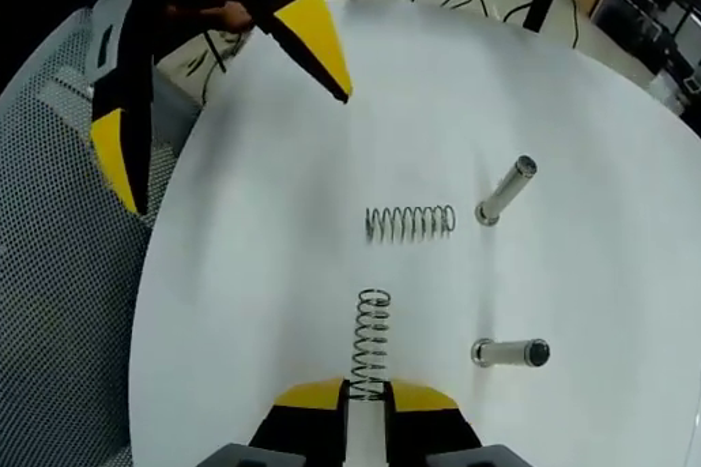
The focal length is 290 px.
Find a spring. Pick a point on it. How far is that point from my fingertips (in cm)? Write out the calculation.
Where the fingertips would meet: pixel (369, 387), depth ~ 12.5 cm
Spring: pixel (414, 223), depth ~ 17.2 cm
Forward = object depth - fingertip depth = 17.2 - 12.5 = 4.7 cm
Right of the fingertips ~ 2.9 cm
Down from the fingertips ~ -8.1 cm
Straight-line distance = sqrt(forward**2 + right**2 + down**2) = sqrt(4.7**2 + 2.9**2 + (-8.1)**2) = 9.8 cm
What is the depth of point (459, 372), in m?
0.146
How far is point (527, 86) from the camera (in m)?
0.223
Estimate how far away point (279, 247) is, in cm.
17.0
